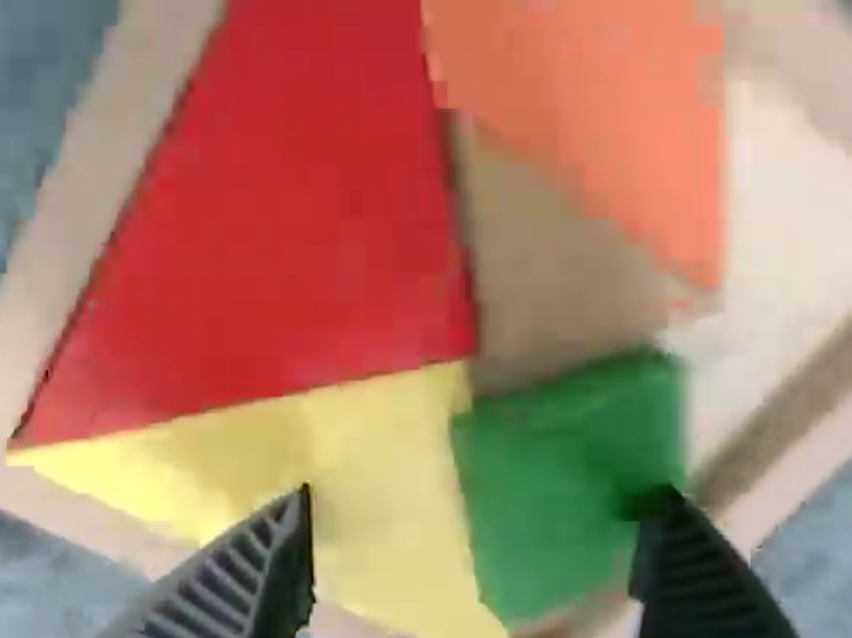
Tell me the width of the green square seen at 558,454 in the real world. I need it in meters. 0.035
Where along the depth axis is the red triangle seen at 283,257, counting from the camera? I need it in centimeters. 10.7
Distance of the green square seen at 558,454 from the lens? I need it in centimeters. 12.0
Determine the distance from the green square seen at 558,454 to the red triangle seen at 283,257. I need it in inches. 2.0
